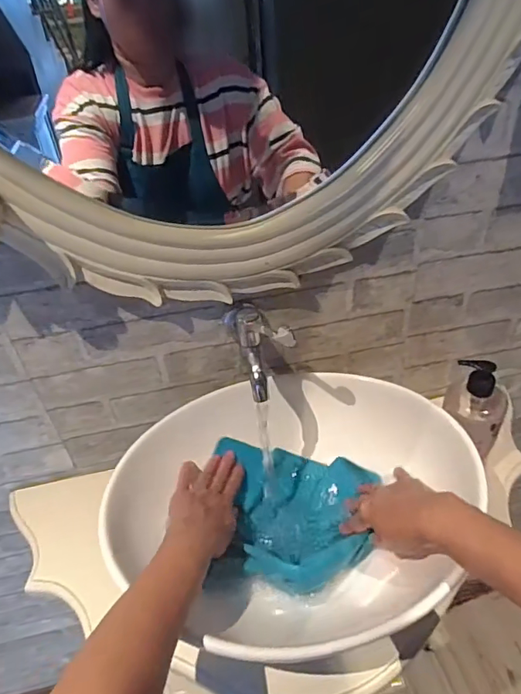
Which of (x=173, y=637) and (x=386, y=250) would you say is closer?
(x=173, y=637)

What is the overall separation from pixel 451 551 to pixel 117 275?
410 millimetres

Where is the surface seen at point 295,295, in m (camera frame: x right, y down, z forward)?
(0.044, -0.064, 0.600)

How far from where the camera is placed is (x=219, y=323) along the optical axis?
0.595 metres

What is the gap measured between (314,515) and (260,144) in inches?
28.57

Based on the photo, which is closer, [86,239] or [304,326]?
[86,239]

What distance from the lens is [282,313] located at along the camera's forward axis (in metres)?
0.618

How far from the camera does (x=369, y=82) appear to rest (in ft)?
2.709

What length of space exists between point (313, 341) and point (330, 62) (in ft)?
1.721

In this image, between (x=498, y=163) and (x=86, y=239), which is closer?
(x=86, y=239)

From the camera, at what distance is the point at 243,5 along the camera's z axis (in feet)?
7.644

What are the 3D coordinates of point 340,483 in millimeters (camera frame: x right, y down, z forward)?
(100, 170, 599)

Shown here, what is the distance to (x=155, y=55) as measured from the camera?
0.878 m

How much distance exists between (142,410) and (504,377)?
556mm

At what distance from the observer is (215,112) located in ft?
3.097

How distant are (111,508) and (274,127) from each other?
2.491ft

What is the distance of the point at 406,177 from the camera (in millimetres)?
496

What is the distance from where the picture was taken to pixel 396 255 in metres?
0.590

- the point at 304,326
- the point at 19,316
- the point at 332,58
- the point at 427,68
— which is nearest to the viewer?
the point at 427,68

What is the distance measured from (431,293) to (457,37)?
29.3cm

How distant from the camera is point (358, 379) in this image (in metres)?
0.614

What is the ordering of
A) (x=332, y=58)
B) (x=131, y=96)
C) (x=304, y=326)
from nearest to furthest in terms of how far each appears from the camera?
(x=304, y=326) < (x=332, y=58) < (x=131, y=96)

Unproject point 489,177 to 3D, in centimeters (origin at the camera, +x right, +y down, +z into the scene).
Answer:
(26.1, -19.3, 54.8)
